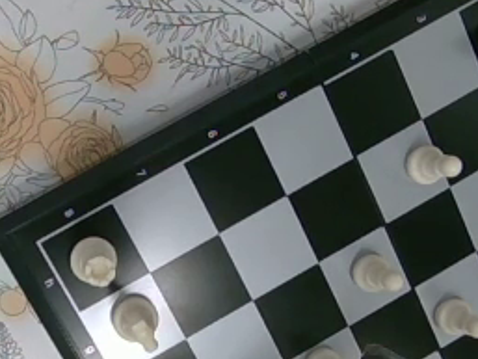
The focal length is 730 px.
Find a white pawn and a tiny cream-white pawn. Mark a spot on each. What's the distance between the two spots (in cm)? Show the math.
White pawn: pixel (456, 319), depth ≈ 30.6 cm
Tiny cream-white pawn: pixel (428, 164), depth ≈ 29.1 cm
Gap in the image plane ≈ 6.6 cm
Depth gap = 30.6 - 29.1 = 1.5 cm
Total distance = √(gap in the image plane² + depth gap²) = √(6.6² + 1.5²) = 6.8 cm
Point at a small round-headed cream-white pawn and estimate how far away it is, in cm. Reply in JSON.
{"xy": [93, 257], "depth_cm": 26.8}
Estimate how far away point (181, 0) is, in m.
0.285
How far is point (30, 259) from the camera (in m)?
0.278
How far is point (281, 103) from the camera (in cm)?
28.4
